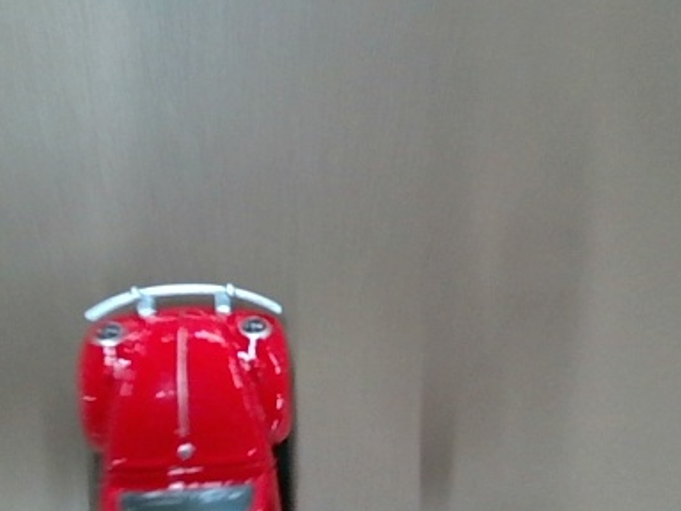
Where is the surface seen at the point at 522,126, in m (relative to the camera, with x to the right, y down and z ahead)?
(0.043, -0.031, 0.170)

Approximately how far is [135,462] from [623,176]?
0.434ft

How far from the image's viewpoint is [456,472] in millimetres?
167

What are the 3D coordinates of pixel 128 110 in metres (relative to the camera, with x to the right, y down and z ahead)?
(-0.048, -0.033, 0.156)

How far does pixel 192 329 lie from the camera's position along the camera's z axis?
0.141 metres

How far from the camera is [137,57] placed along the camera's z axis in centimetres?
15.7

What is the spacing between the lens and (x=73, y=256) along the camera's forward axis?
0.154 m

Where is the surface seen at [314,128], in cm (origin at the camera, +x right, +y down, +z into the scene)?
(-0.6, -2.9, 16.3)

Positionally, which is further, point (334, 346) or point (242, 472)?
point (334, 346)

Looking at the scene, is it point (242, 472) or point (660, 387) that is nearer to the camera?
point (242, 472)

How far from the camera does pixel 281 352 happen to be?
15.1 centimetres

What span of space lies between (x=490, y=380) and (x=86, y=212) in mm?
104

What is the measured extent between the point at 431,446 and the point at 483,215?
0.057 meters

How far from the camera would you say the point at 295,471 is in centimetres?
16.1

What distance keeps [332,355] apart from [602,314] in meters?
0.068

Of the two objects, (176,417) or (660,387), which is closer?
(176,417)

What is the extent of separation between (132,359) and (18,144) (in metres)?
0.057

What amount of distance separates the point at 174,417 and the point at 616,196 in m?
0.118

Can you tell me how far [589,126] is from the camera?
0.173 m

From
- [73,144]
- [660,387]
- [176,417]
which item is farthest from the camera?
[660,387]

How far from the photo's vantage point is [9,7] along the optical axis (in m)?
0.152

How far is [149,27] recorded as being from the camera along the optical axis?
0.515 feet

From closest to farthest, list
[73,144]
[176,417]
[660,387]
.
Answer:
[176,417]
[73,144]
[660,387]
